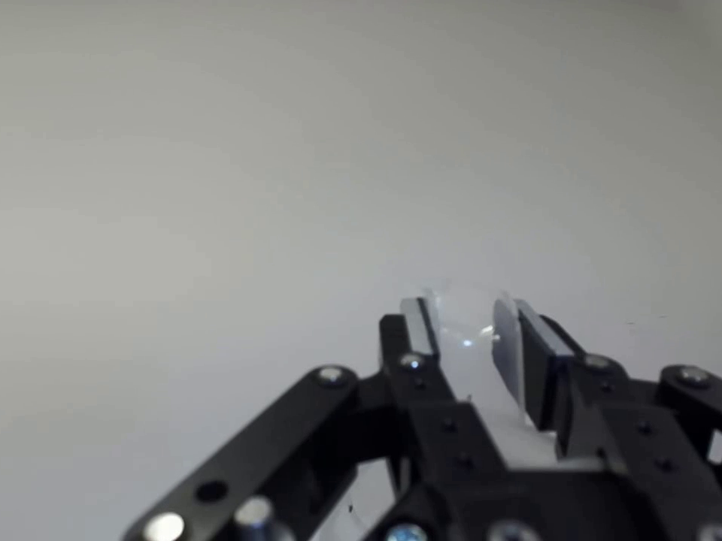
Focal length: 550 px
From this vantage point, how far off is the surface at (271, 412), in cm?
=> 10.8 cm
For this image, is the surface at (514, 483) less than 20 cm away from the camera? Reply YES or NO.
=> YES
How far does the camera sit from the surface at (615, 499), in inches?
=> 3.4 in
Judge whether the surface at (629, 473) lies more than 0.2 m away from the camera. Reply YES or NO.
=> NO
